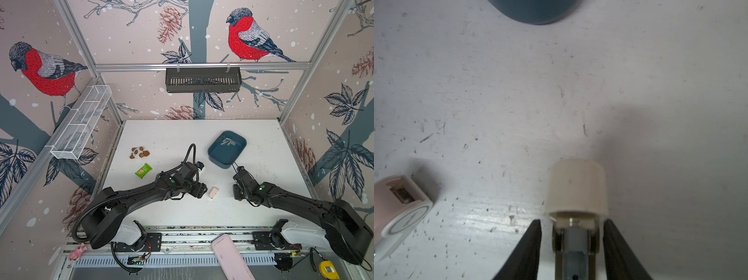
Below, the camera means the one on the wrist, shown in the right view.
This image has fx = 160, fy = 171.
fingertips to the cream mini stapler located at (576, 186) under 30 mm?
nope
